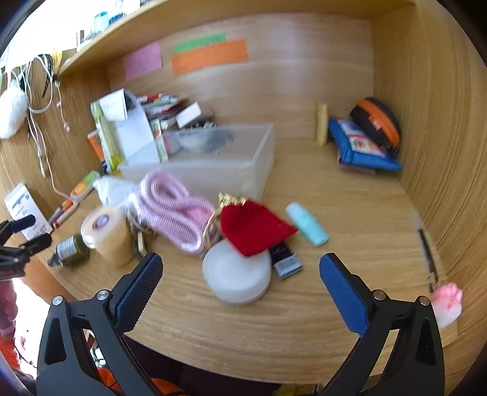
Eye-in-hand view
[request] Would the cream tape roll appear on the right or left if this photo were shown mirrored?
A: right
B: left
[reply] A: right
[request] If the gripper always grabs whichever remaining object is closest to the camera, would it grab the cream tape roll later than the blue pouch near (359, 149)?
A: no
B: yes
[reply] A: no
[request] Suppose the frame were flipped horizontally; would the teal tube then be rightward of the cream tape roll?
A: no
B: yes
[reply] A: no
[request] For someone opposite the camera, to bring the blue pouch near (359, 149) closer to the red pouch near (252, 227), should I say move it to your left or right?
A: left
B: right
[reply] B: right
